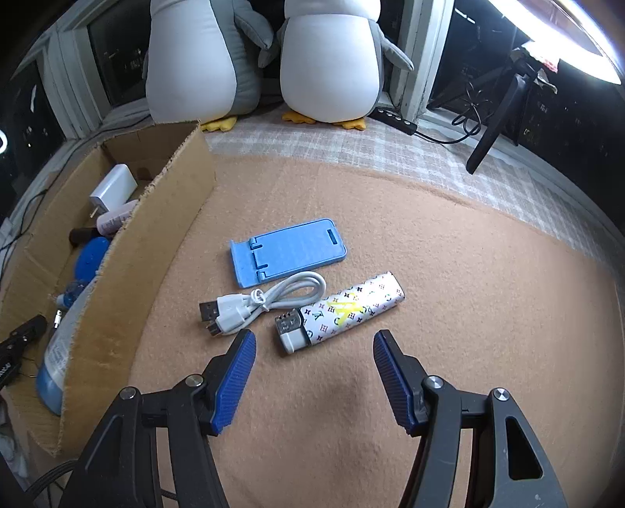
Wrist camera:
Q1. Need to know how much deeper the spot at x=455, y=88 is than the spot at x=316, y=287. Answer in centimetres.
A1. The spot at x=455, y=88 is more remote from the camera than the spot at x=316, y=287 by 8.0 centimeters.

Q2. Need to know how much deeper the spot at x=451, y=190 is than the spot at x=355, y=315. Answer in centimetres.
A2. The spot at x=451, y=190 is more remote from the camera than the spot at x=355, y=315 by 7.3 centimeters.

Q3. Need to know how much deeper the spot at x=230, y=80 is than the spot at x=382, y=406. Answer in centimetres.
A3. The spot at x=230, y=80 is more remote from the camera than the spot at x=382, y=406 by 8.3 centimeters.

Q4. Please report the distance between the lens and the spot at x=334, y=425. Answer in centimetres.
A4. In this image, the depth of the spot at x=334, y=425 is roughly 11.9 centimeters.

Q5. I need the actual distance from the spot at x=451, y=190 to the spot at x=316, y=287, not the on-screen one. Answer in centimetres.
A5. The real-world distance between the spot at x=451, y=190 and the spot at x=316, y=287 is approximately 18.5 centimeters.

